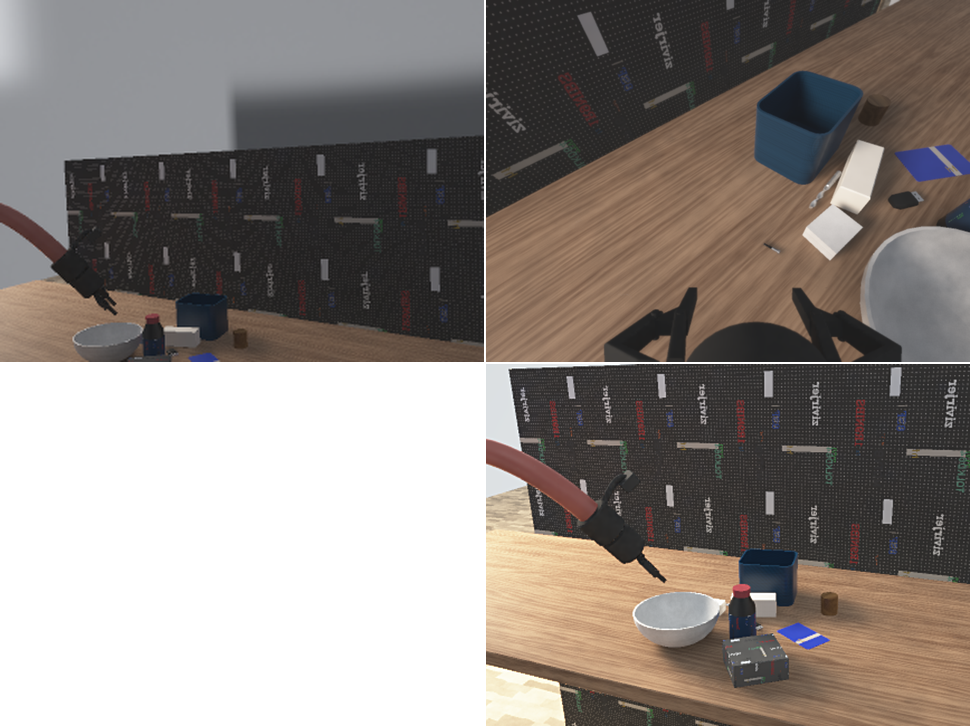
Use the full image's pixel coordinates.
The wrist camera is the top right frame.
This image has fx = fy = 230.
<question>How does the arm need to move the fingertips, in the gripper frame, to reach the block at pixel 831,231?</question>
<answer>9.6 cm to the right, 2.8 cm up, 7.2 cm forward</answer>
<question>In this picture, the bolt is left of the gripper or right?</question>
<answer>right</answer>
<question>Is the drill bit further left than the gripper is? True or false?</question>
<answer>false</answer>
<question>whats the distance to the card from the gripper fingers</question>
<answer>32.6 cm</answer>
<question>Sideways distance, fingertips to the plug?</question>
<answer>19.8 cm to the right</answer>
